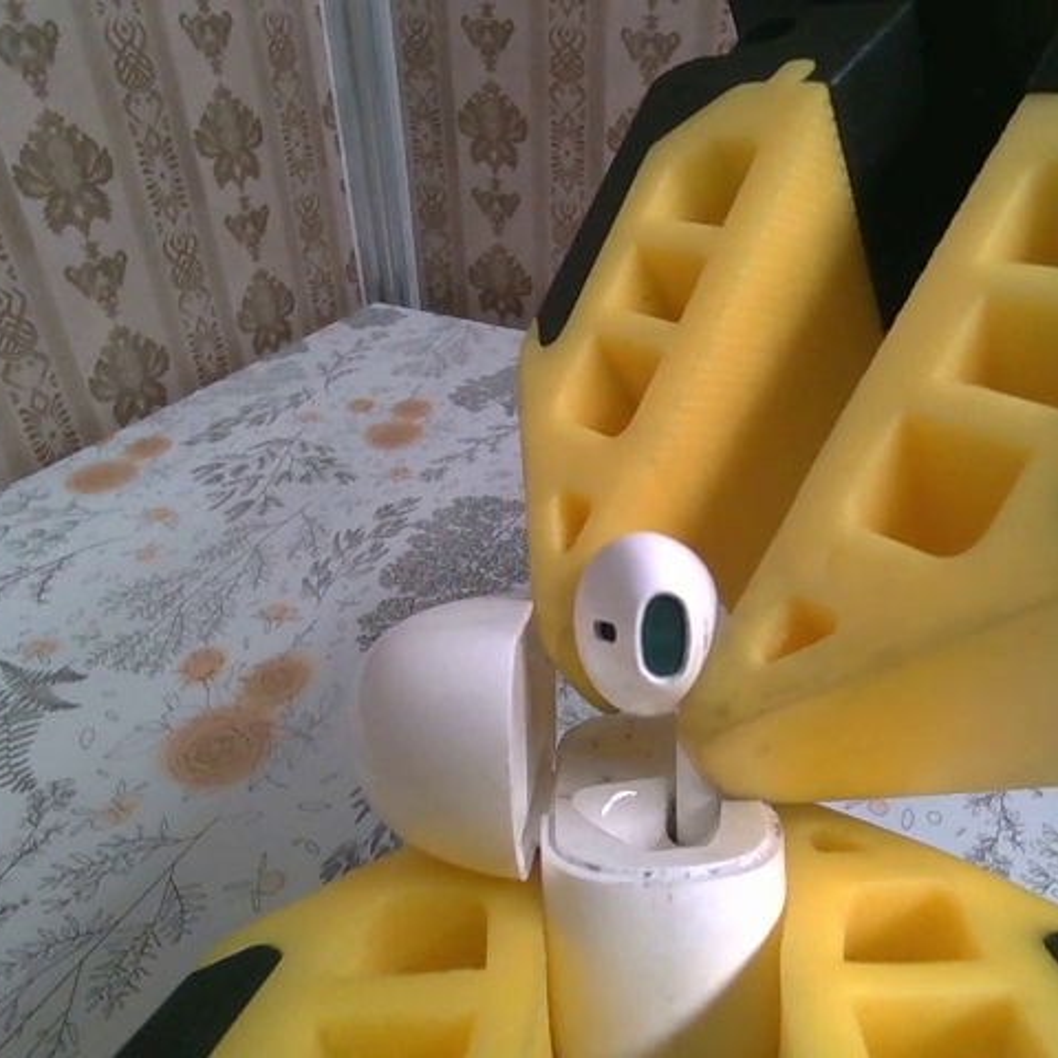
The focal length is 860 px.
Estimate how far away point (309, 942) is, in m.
0.063
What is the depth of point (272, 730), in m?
0.374
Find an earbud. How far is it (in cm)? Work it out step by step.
Pixel: (649, 605)
Edge pixels: (646, 534), (646, 715)
Size in the image = 715 - 534 = 181 px
Physical size ≈ 1.5 cm
Distance from the camera = focal length * physical size / size in the image = 860 * 1.5 / 181 = 7.1 cm
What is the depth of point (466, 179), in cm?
77.2
